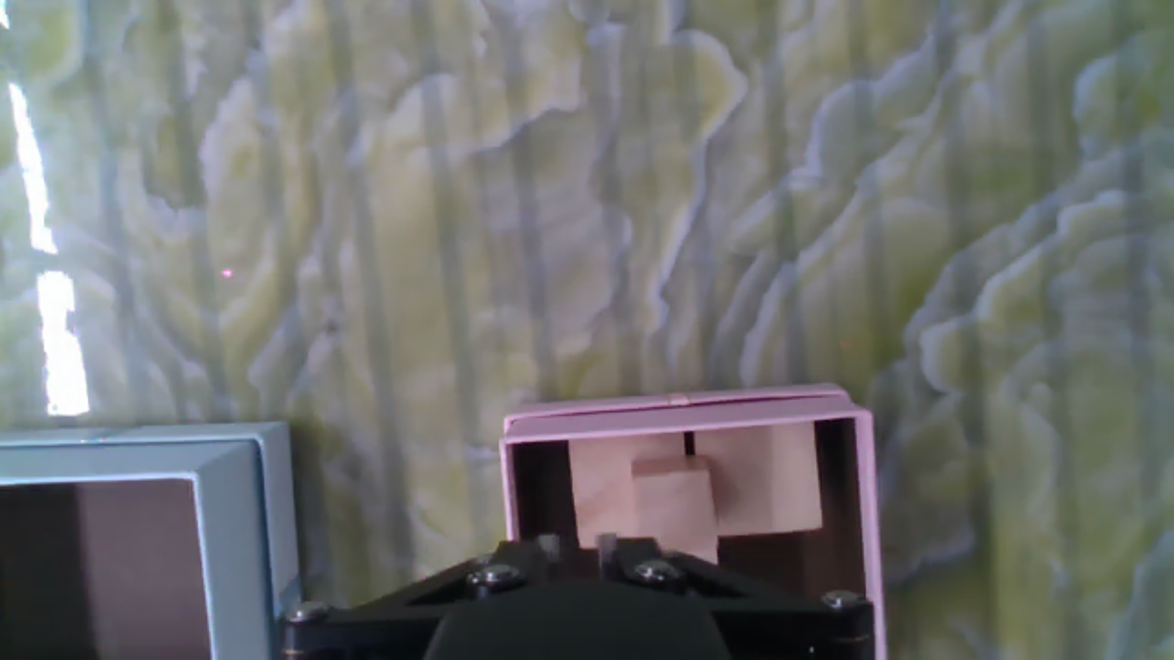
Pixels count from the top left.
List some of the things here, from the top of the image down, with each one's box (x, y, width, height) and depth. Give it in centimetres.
1. pink box: [501, 385, 385, 275], 35.2 cm
2. light blue box: [0, 424, 301, 236], 36.2 cm
3. wooden block: [695, 424, 129, 111], 33.9 cm
4. wooden block: [569, 434, 115, 114], 34.2 cm
5. wooden block: [631, 456, 86, 107], 33.2 cm

